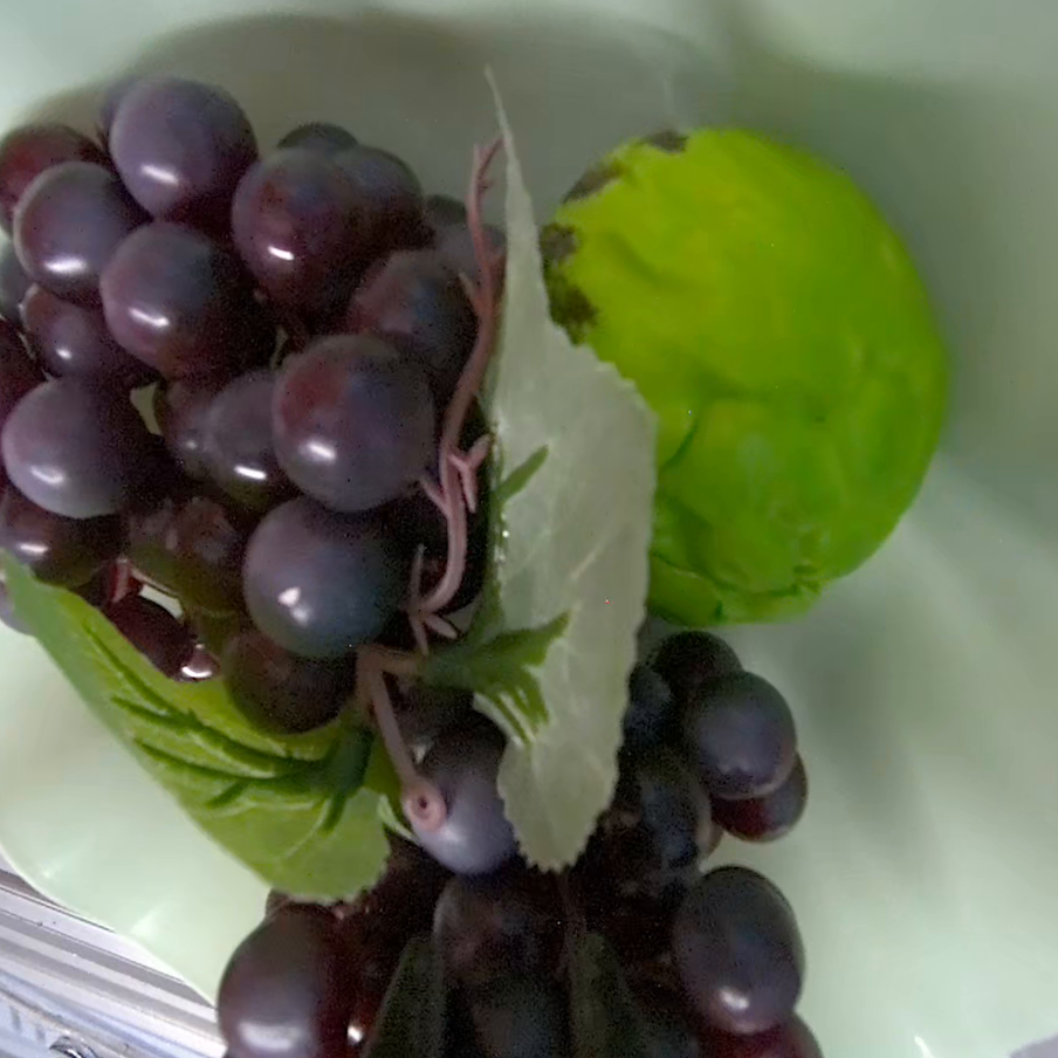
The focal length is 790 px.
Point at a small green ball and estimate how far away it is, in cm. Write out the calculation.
Location: (732, 274)
Edge pixels: (684, 135), (832, 580)
Span in pixels = √((832 - 684)² + (580 - 135)²) = 469 px
Real span ≈ 5.3 cm
Distance from the camera = focal length × real span / span in pixels = 790 × 5.3 / 469 = 8.9 cm
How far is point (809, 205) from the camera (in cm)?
8.9
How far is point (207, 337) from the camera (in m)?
0.095
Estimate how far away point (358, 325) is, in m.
0.090
